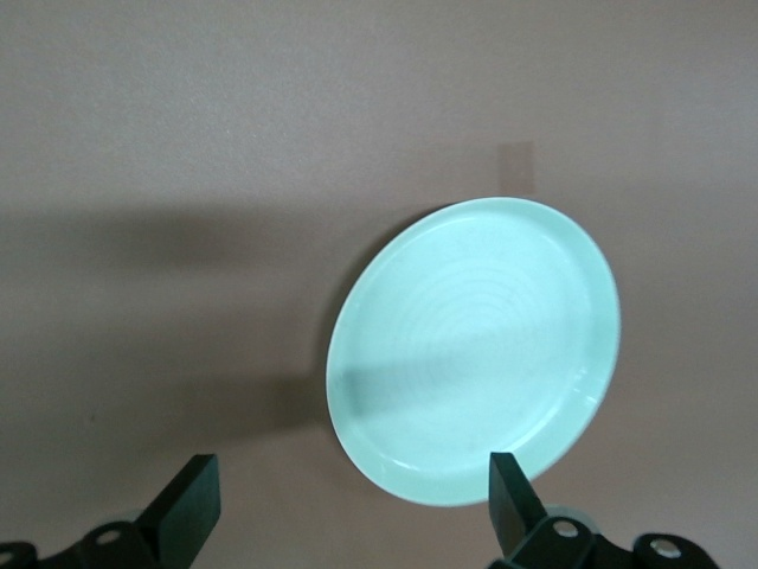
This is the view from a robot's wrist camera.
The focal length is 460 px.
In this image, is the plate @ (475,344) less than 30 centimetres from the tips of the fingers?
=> Yes.
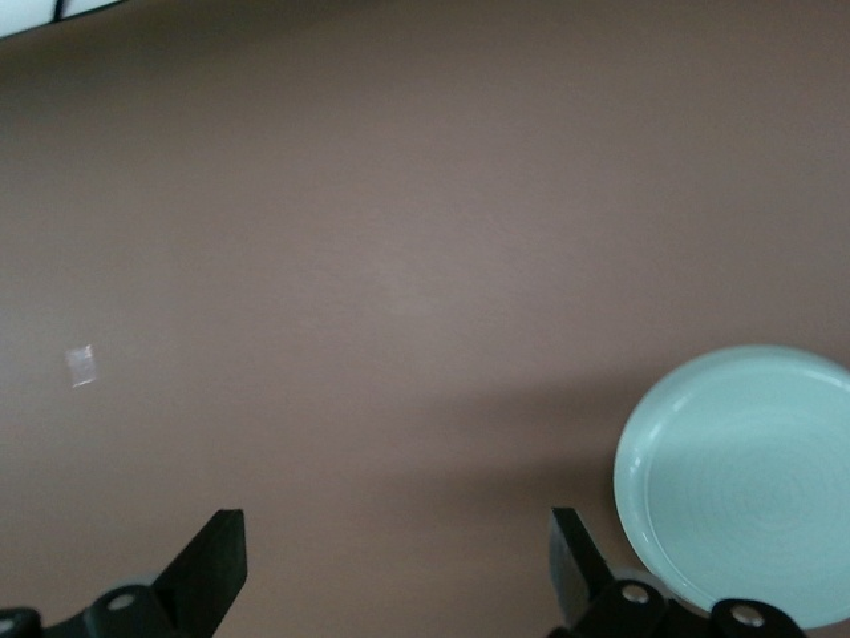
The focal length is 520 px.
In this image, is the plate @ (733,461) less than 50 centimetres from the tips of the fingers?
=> Yes.
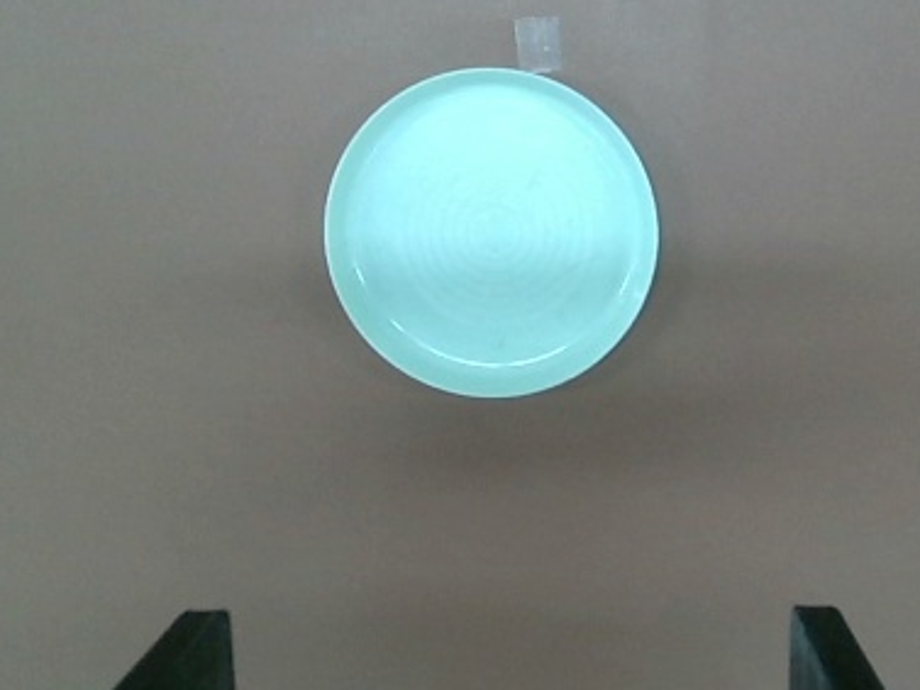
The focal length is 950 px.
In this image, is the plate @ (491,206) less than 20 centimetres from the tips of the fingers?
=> No.
